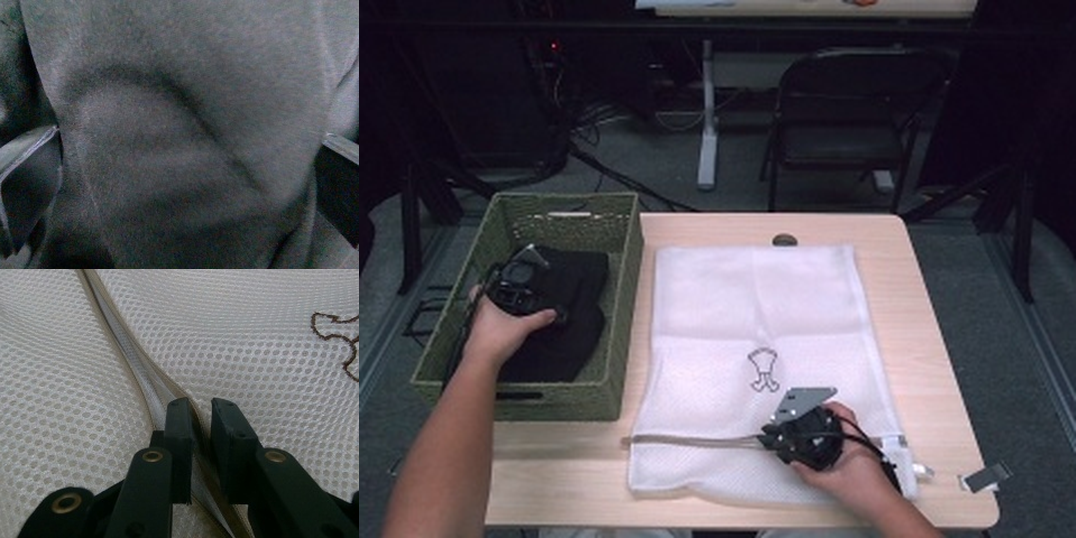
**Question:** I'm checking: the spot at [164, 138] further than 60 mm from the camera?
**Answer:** Yes

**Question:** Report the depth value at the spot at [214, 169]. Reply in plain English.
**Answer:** 81 mm from the camera.

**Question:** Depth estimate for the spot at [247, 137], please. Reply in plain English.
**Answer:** Roughly 79 mm from the viewpoint.

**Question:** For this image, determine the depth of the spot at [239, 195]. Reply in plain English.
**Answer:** Roughly 83 mm from the viewpoint.

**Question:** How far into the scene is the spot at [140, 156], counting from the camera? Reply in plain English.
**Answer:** The spot at [140, 156] sits about 79 mm away.

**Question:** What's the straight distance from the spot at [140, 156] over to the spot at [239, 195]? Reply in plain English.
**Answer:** Roughly 35 mm in a straight line.

